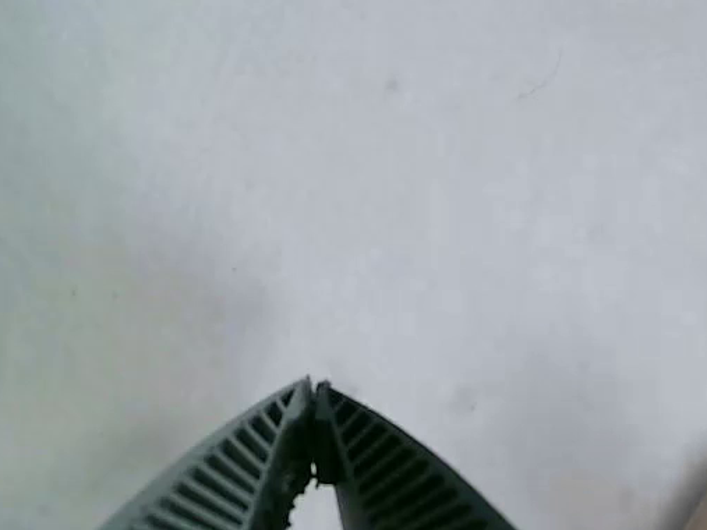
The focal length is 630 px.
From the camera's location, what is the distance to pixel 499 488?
0.15 m

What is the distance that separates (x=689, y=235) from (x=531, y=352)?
0.178ft

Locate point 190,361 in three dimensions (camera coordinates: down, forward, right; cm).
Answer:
(2.3, 15.0, -3.9)

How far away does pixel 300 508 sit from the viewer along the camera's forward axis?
148 millimetres

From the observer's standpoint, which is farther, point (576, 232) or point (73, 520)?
point (576, 232)

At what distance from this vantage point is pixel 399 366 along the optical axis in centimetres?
15.6

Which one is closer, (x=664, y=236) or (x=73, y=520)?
(x=73, y=520)

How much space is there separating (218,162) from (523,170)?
0.08 m

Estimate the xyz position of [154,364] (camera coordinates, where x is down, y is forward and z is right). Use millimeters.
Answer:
(24, 149, -48)

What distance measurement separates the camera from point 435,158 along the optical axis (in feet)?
0.55

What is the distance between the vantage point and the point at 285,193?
0.16 m

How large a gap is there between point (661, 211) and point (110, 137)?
0.14 m

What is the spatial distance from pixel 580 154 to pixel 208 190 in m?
0.10

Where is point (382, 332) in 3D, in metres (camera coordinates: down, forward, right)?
(0.017, 0.157, 0.007)

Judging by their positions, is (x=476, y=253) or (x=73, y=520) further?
(x=476, y=253)

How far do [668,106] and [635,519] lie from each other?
0.11 metres

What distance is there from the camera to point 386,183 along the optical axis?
16.4 cm

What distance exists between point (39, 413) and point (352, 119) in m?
0.10

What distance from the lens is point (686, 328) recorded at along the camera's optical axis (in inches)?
6.53

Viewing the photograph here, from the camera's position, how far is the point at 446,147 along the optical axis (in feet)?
0.55

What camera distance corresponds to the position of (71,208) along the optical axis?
0.504 feet
